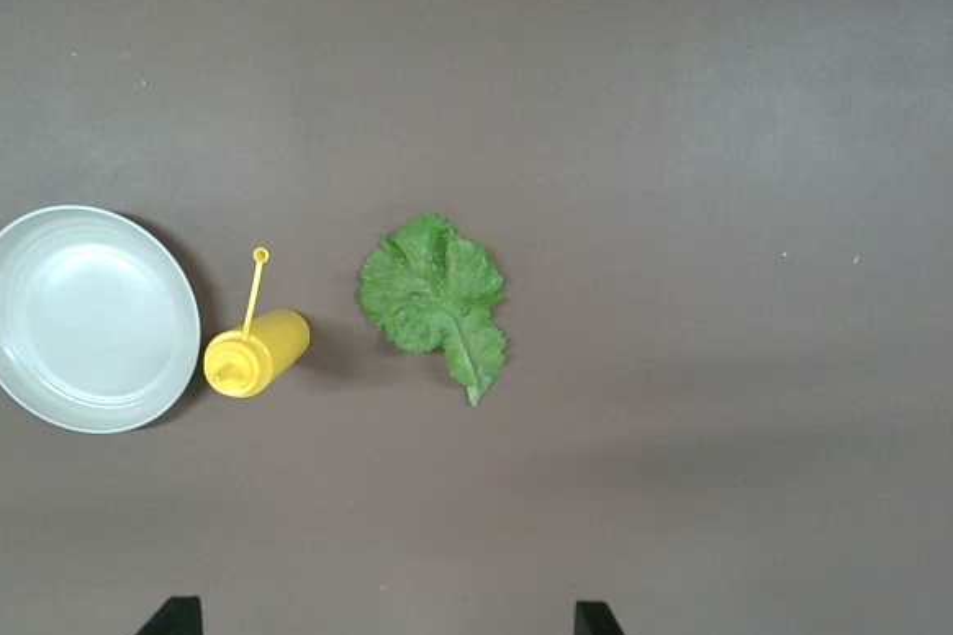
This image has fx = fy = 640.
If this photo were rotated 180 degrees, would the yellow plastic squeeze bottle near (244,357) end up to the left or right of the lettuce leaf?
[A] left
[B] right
[B]
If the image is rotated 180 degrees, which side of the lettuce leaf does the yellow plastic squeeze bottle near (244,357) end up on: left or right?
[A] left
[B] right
[B]
